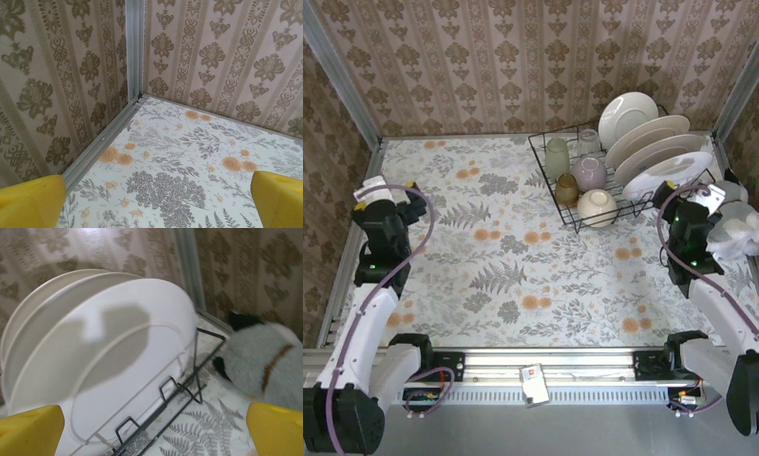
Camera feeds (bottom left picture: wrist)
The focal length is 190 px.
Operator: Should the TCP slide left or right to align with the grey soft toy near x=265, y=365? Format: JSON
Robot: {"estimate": "right"}
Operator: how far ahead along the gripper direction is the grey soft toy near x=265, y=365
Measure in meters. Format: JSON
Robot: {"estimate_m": 0.14}
